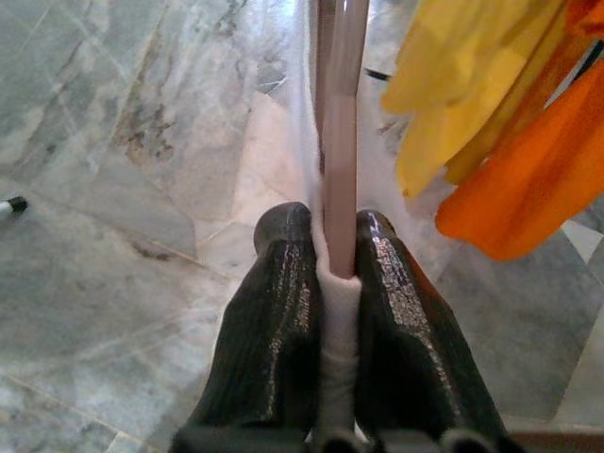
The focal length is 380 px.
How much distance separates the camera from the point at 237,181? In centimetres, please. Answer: The depth is 85.7 cm.
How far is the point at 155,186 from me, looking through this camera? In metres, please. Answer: It's roughly 0.831 m from the lens.
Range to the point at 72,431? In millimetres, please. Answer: Roughly 612 mm from the viewpoint.
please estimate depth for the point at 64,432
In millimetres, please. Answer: That's 610 mm.
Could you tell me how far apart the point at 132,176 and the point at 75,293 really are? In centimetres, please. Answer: About 27.3 cm apart.
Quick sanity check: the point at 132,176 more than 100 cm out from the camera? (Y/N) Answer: N
